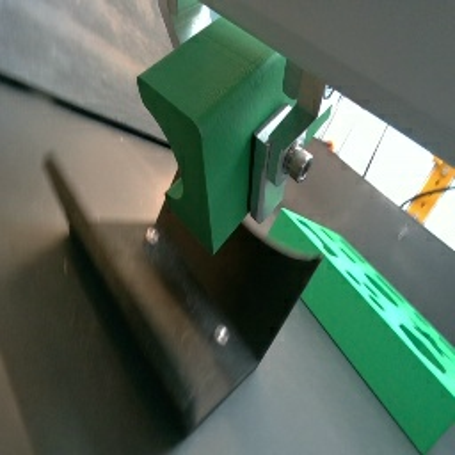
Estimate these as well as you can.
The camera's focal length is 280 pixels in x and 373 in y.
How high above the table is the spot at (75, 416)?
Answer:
Its height is 0.0 centimeters.
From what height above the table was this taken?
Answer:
It's 10.5 centimeters up.
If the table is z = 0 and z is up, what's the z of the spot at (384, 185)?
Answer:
It's 15.9 centimeters up.
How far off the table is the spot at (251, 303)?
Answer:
Its height is 2.7 centimeters.
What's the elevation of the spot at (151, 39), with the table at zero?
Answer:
Its height is 9.3 centimeters.
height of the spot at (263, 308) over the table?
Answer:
It's 3.1 centimeters up.
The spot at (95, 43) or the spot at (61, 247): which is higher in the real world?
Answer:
It's the spot at (95, 43).
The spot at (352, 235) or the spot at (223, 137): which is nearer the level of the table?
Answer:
The spot at (352, 235) is lower.
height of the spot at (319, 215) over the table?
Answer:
It's 4.6 centimeters up.
